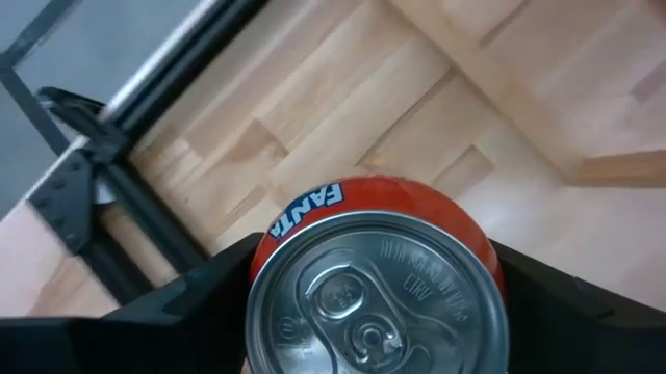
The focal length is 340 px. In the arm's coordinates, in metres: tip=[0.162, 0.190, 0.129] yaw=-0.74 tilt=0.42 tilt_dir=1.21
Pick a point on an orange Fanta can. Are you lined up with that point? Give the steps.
Orange Fanta can: at (377, 301)
Spot straight below the gripper: (367, 248)
Error right in the image ~ 0.005 m
Error up in the image ~ -0.007 m
Image right, in the arm's axes = (cos(yaw), sin(yaw)) = (cos(-0.74), sin(-0.74)) = (0.738, -0.674)
Image up, in the arm's axes = (-sin(yaw), cos(yaw)) = (0.674, 0.738)
Move = error right * image right + error up * image up = 0.005 * (0.738, -0.674) + (-0.007) * (0.674, 0.738) = (-0.001, -0.009) m
Goal = tip + move = (0.162, 0.190) + (-0.001, -0.009) = (0.161, 0.181) m
Distance to move = sqrt((-0.001)**2 + (-0.009)**2) = 0.009 m
Lined up (within 0.02 m)? 0.009 < 0.02, so yes
